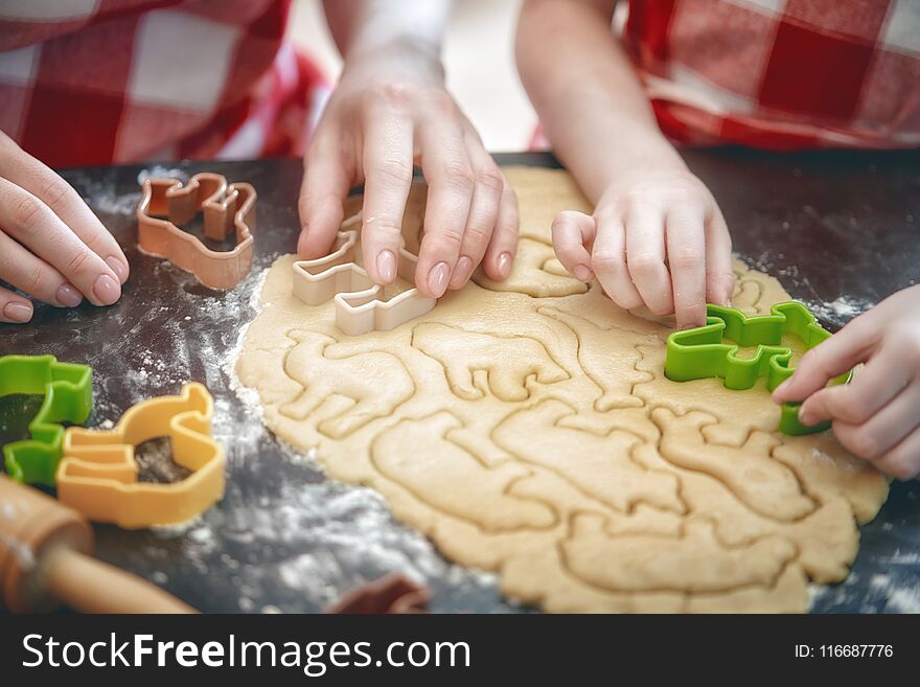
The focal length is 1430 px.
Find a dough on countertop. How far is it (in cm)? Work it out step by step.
Pixel: (566, 439)
Endpoints: (252, 324), (853, 544)
Size in the image = sqrt((853 - 252)^2 + (544 - 324)^2) = 640 px
Real size: about 30.1 cm
Distance from the camera = focal length * real size / size in the image = 1430 * 30.1 / 640 = 67.3 cm
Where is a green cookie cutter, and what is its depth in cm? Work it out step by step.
Pixel: (765, 359)
Endpoints: (669, 342), (851, 371)
Size in the image = sqrt((851 - 669)^2 + (371 - 342)^2) = 184 px
Real size: about 9.3 cm
Distance from the camera = focal length * real size / size in the image = 1430 * 9.3 / 184 = 72.3 cm
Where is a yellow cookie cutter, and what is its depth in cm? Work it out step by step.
Pixel: (116, 463)
Endpoints: (58, 497), (212, 438)
Size in the image = sqrt((212 - 58)^2 + (497 - 438)^2) = 165 px
Real size: about 7.4 cm
Distance from the camera = focal length * real size / size in the image = 1430 * 7.4 / 165 = 64.1 cm
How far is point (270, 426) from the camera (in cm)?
68.2
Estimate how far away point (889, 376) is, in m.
0.648
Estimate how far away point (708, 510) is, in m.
0.644
